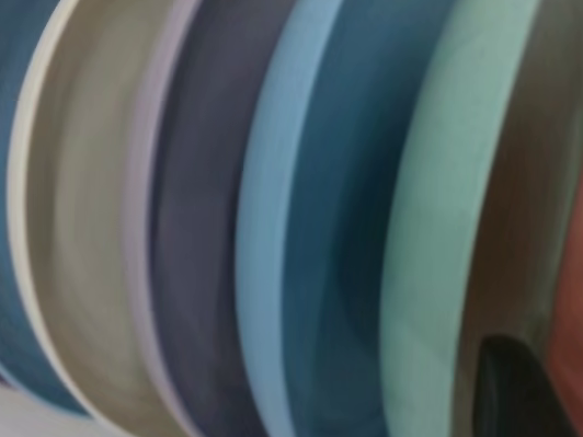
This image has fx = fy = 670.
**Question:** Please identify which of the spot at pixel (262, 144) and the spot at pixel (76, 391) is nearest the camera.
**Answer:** The spot at pixel (262, 144)

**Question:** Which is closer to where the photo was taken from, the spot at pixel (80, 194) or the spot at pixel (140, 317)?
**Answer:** The spot at pixel (140, 317)

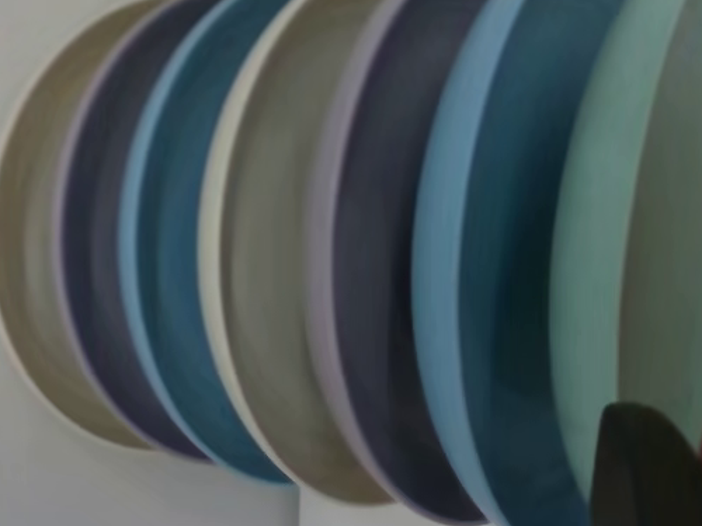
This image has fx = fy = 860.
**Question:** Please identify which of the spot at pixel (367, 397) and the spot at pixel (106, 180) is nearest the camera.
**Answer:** The spot at pixel (367, 397)

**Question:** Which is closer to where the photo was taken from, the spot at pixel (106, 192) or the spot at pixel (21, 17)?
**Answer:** The spot at pixel (106, 192)

